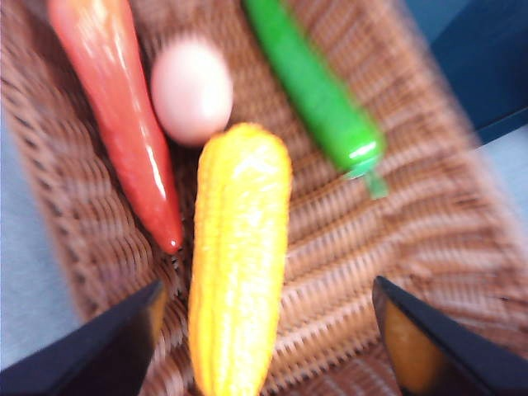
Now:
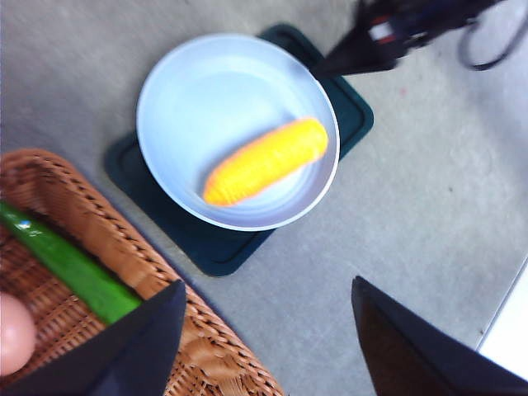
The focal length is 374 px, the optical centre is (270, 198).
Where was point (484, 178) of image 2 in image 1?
out of view
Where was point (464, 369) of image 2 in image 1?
on the gripper
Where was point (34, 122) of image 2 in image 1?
out of view
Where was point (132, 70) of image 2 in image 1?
out of view
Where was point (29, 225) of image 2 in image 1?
out of view
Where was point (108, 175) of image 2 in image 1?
out of view
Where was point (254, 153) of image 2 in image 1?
out of view
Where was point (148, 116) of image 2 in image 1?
out of view
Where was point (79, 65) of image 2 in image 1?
out of view
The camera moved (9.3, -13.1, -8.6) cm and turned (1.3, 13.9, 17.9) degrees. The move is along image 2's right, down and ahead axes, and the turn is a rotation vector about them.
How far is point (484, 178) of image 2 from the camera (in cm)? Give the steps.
In image 1: out of view, so can't triangulate
Depth ≈ 48.1 cm
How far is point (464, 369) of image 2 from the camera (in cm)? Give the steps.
In image 1: it moves with the camera, so can't triangulate
Depth ≈ 7.2 cm
